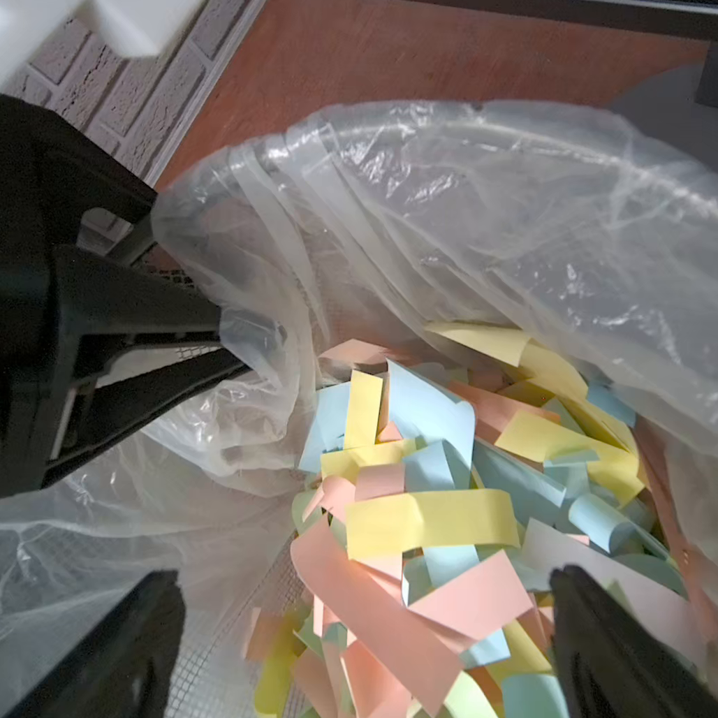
* **end effector advance needed to reach the pink sticky note @ <396, 635>:** 34 millimetres.
* **the pink sticky note @ <396, 635> lateral offset from jaws:** Right by 8 millimetres.
* **gripper-frame vertical shift to the pink sticky note @ <396, 635>:** Down by 65 millimetres.
